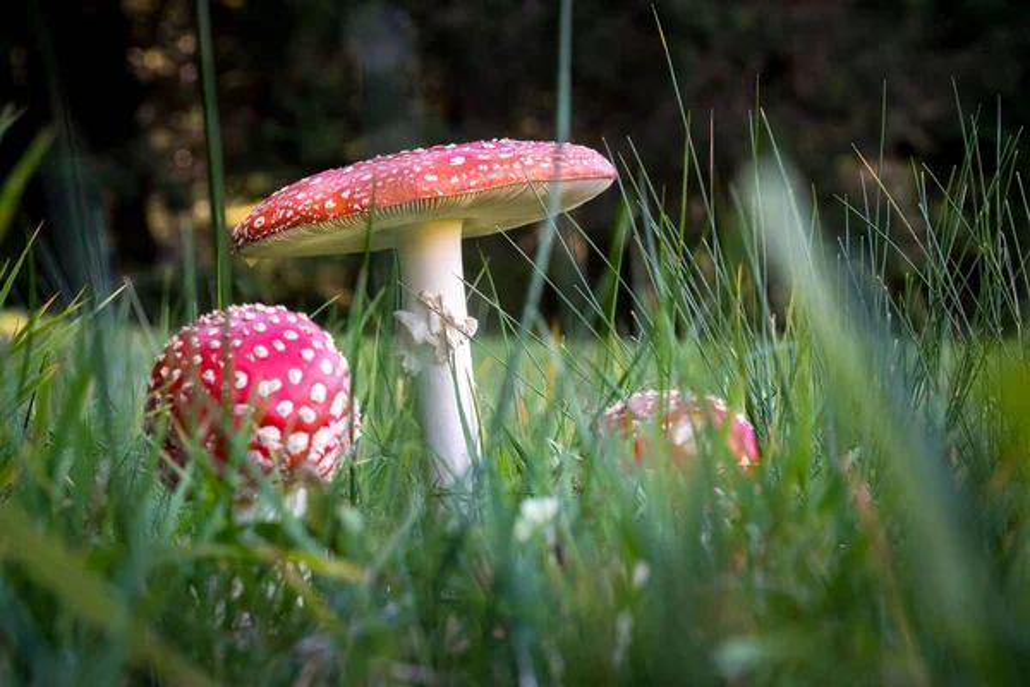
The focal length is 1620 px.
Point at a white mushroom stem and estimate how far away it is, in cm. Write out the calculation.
Pixel: (440, 344)
Edges: (426, 224), (454, 481)
Apparent size = √((454 − 426)² + (481 − 224)²) = 259 px
Physical size ≈ 10.4 cm
Depth = focal length × physical size ÷ apparent size = 1620 × 10.4 ÷ 259 = 65.1 cm
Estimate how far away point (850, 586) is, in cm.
39.5
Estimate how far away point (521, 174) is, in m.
0.571
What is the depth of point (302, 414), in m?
0.531
